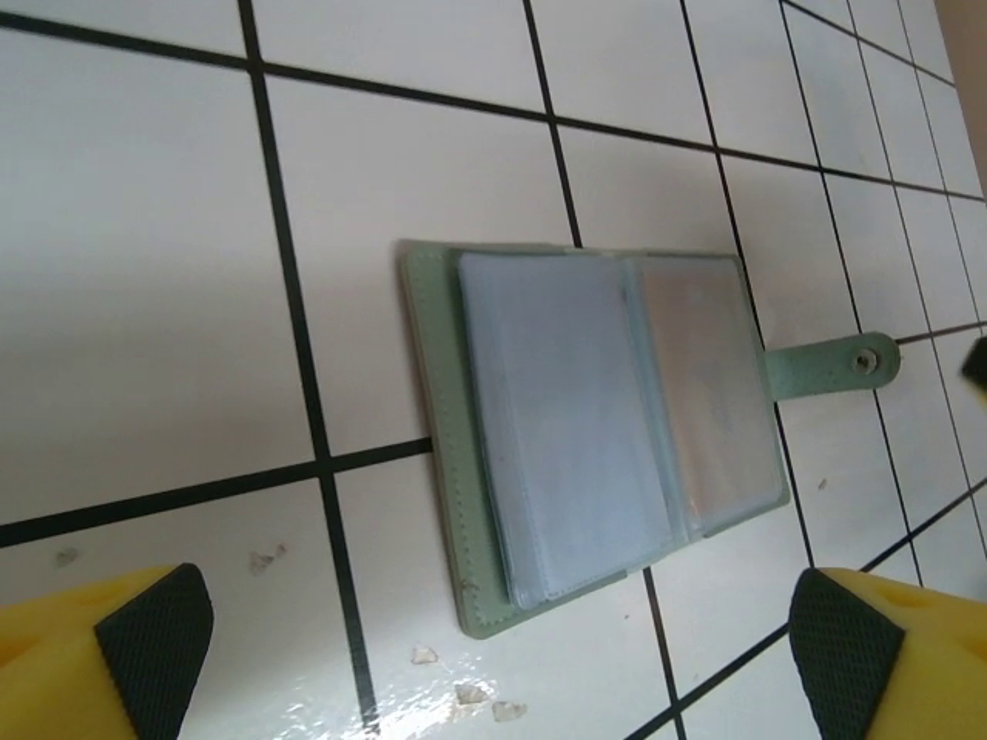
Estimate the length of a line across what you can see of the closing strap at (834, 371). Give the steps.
Physical span: about 2.1 cm
Edge pixels: (829, 341), (839, 392)
Apparent span = sqrt((839 - 829)^2 + (392 - 341)^2) = 52 px
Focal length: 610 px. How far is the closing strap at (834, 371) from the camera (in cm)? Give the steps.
Depth = focal length * physical span / apparent span = 610 * 2.1 / 52 = 24.6 cm
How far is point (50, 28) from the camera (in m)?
0.125
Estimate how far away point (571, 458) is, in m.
0.179
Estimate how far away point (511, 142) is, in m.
0.196
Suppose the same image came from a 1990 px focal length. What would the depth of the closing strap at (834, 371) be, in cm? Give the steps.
Depth = focal length * physical span / apparent span = 1990 * 2.1 / 52 = 80.4 cm
